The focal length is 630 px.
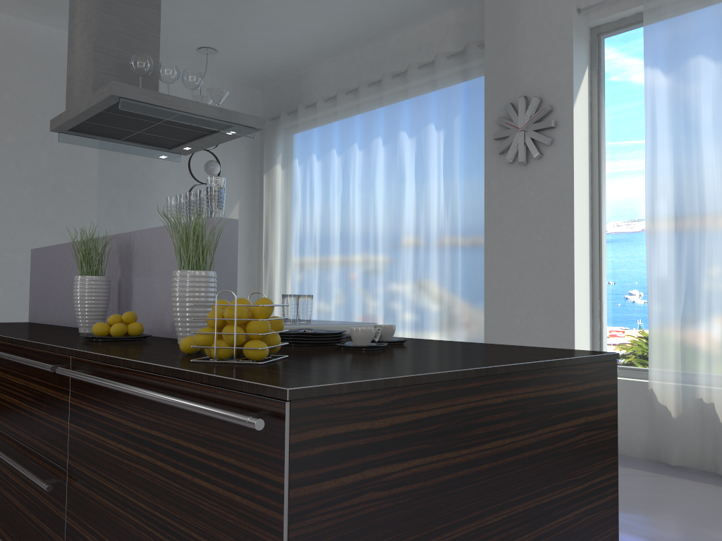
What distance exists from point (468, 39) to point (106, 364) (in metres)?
4.47

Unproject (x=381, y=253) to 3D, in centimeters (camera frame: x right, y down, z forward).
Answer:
(19, -16, 573)

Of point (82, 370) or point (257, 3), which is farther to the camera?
point (257, 3)

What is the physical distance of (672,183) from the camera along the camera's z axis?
3.88 m

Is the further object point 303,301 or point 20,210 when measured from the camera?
point 20,210

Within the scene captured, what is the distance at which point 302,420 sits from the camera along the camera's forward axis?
1.11 metres

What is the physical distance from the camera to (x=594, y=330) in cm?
443

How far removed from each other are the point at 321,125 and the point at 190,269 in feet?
15.3

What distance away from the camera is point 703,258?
3.79 metres

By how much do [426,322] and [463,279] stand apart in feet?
1.82

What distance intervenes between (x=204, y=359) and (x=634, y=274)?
3.52 meters

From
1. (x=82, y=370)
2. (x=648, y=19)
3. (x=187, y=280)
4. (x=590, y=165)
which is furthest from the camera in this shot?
(x=590, y=165)

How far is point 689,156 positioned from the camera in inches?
152

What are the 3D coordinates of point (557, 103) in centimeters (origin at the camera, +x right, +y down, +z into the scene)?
(140, -118, 444)

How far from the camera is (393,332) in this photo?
2232mm

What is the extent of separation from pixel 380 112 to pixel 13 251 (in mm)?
3357

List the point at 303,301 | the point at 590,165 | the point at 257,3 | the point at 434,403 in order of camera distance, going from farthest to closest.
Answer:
the point at 257,3 → the point at 590,165 → the point at 303,301 → the point at 434,403

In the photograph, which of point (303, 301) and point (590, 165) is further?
point (590, 165)

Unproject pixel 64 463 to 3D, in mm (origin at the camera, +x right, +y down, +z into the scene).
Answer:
(-894, 583, 1885)

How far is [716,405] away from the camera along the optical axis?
3.69 m

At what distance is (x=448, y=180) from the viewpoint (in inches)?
206

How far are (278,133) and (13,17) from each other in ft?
9.44

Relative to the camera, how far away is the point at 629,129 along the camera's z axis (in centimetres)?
434
